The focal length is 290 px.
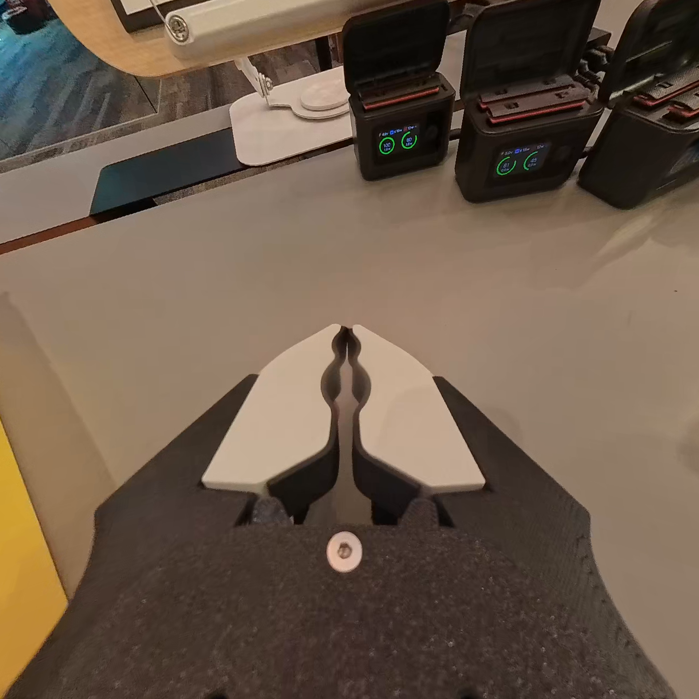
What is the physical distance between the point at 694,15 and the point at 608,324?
0.187 metres

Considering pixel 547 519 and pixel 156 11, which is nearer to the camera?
pixel 547 519

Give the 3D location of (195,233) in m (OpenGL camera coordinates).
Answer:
(-0.135, 0.102, -0.257)

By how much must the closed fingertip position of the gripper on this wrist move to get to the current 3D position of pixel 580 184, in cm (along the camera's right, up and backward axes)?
(17.1, 11.2, -7.3)

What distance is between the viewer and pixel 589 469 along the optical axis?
133 millimetres

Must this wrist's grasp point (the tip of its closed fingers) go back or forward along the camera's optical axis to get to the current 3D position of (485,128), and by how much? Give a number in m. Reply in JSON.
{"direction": "forward", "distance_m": 0.043}

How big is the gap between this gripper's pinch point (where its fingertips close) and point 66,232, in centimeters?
33.7

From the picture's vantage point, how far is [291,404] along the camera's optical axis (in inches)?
3.28

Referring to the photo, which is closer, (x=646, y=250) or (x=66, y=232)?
(x=646, y=250)

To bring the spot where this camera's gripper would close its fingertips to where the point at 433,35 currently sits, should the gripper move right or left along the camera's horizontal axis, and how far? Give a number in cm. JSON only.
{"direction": "right", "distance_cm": 6.1}

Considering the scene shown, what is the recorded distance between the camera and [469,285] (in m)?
0.191

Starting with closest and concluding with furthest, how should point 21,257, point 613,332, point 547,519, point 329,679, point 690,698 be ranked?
point 329,679, point 547,519, point 690,698, point 613,332, point 21,257

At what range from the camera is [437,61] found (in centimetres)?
22.6

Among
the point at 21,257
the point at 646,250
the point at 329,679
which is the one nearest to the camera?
the point at 329,679

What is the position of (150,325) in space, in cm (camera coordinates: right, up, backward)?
(-14.5, 1.8, -21.4)

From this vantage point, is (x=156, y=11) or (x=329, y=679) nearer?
(x=329, y=679)

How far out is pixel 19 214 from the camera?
31.6 centimetres

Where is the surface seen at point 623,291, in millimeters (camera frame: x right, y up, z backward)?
(161, 34, -173)

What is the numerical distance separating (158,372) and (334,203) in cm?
18.8

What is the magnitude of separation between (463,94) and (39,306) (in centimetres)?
36.6

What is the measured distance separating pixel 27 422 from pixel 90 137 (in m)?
2.902

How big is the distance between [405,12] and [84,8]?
205 mm

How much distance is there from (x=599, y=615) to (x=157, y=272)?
11.62 inches

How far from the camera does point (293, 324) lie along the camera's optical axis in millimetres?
196

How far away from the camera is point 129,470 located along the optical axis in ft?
0.538

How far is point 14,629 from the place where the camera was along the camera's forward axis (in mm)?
125

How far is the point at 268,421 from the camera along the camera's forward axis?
0.256ft
